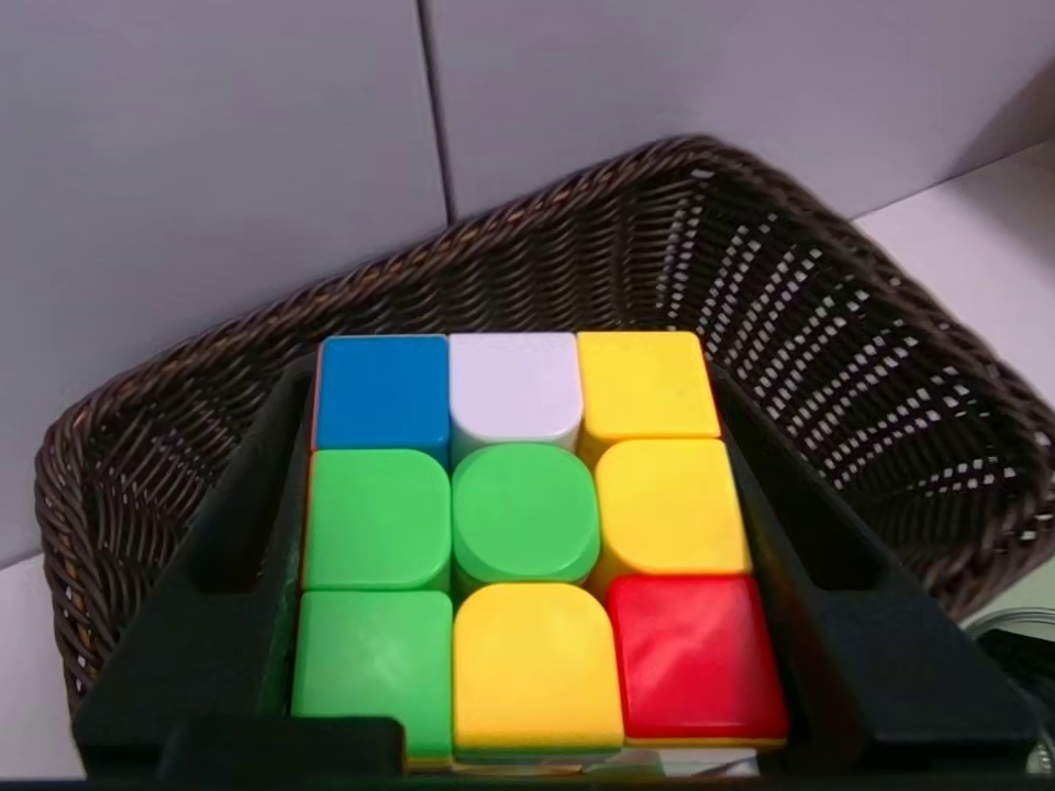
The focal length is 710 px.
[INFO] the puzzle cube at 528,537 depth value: 8cm
